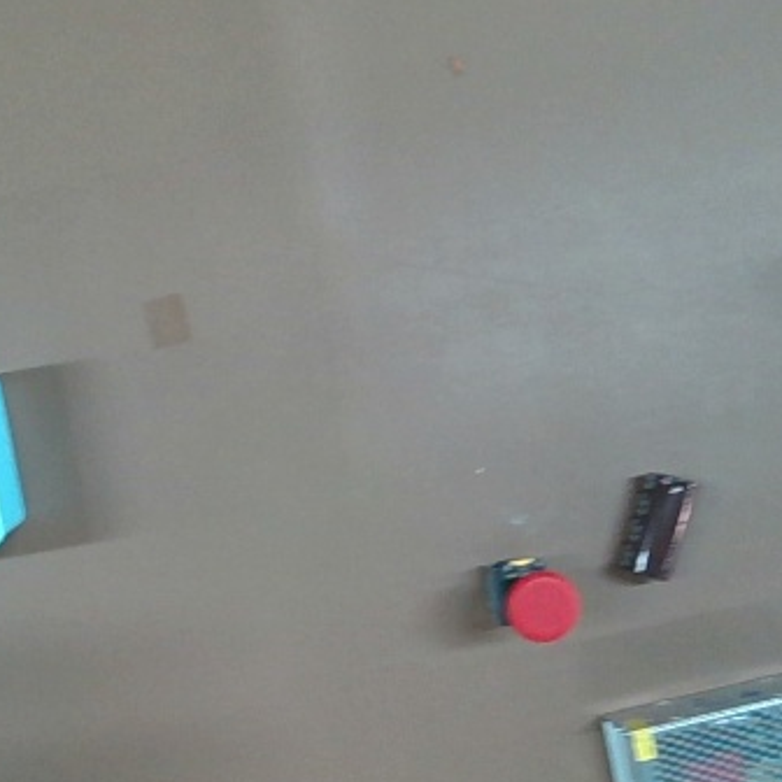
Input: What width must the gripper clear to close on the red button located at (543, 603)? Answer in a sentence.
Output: It's about 1.6in across.
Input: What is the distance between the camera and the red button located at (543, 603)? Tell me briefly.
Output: 18.9in from the camera.
